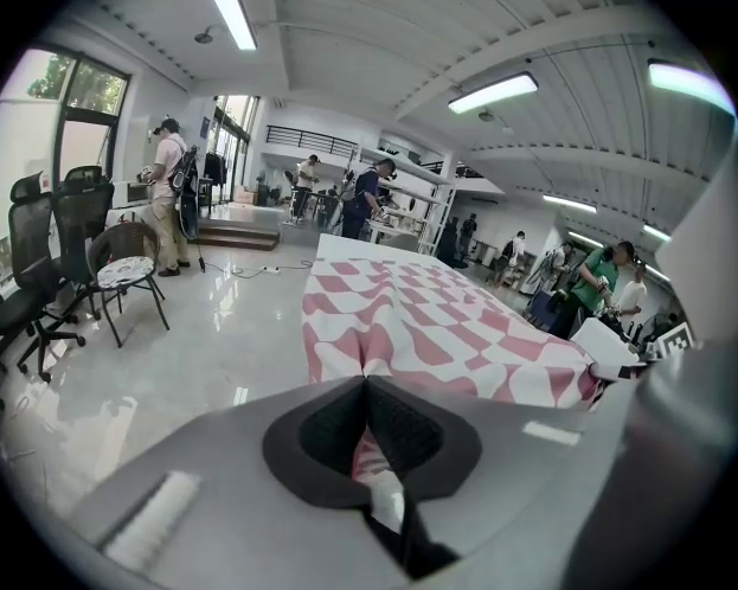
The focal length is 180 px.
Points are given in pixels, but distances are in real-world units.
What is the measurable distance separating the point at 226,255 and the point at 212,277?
727 mm

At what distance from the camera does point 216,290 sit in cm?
136.5

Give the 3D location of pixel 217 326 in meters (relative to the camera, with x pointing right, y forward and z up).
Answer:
(-1.086, 1.044, -0.236)

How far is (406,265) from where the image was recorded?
0.709 meters

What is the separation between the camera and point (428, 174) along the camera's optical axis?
113.21 inches

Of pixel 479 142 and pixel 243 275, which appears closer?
pixel 243 275

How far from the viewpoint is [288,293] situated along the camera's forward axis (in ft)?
5.547

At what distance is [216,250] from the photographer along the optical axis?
6.801ft

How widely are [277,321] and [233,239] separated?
81.16 inches

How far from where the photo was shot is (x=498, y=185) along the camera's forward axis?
3.717 metres

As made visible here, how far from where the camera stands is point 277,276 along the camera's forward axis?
6.292ft

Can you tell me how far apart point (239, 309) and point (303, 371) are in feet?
2.581

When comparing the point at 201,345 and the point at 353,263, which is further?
the point at 201,345

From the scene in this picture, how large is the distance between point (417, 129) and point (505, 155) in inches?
69.03

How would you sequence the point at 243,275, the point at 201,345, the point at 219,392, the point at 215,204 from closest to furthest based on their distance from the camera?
1. the point at 219,392
2. the point at 201,345
3. the point at 243,275
4. the point at 215,204

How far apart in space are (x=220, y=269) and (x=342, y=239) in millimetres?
1787

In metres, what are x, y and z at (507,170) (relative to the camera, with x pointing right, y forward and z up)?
(3.211, 2.979, 2.839)

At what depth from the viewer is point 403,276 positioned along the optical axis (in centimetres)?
57.4

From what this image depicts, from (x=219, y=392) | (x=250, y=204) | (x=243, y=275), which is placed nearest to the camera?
(x=219, y=392)

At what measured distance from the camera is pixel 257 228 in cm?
290.4

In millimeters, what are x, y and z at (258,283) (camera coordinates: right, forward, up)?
(-1143, 1677, 111)

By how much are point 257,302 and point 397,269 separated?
1345mm

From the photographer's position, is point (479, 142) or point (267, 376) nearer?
point (267, 376)
